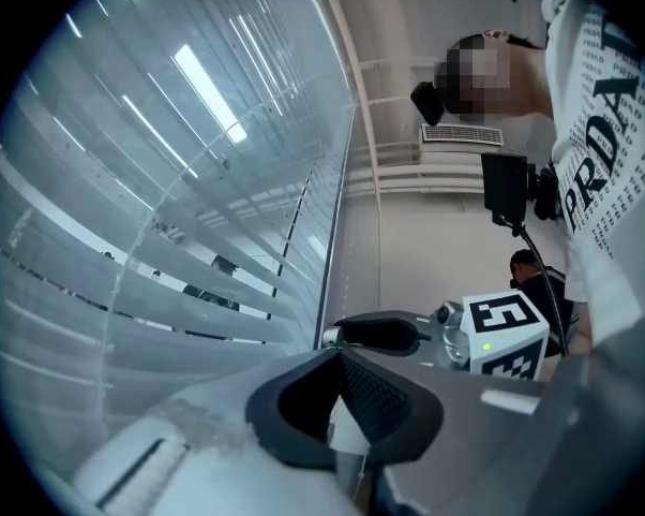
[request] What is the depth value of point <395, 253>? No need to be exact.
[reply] 4 ft
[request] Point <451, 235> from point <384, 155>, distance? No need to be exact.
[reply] 3 ft
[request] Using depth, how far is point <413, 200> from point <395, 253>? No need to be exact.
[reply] 2 ft
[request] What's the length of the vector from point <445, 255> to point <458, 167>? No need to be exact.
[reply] 2 ft
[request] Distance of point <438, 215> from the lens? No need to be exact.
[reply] 4 ft
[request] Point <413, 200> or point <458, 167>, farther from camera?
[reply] point <413, 200>
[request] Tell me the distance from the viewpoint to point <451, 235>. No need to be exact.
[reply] 4 ft
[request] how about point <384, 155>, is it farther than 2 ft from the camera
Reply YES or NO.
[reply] YES
